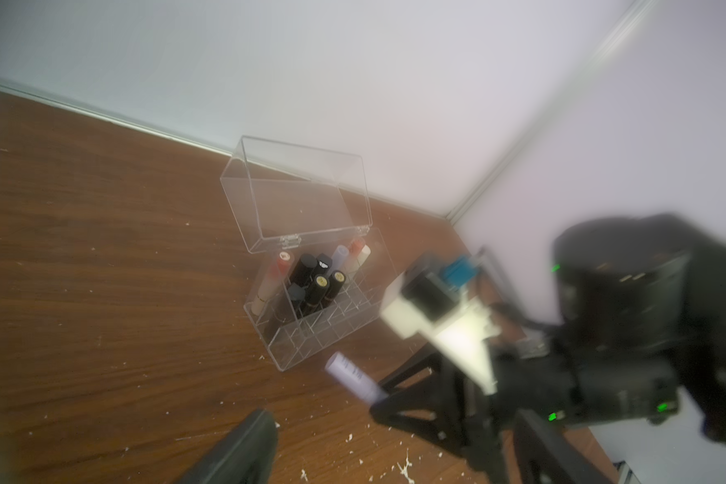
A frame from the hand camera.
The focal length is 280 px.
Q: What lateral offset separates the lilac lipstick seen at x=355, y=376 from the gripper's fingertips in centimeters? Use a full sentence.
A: To be in line with the lilac lipstick seen at x=355, y=376, the fingertips should slide 3.1 cm left.
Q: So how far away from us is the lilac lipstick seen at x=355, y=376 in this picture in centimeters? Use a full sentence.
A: Looking through the camera, the lilac lipstick seen at x=355, y=376 is about 23.8 cm away.
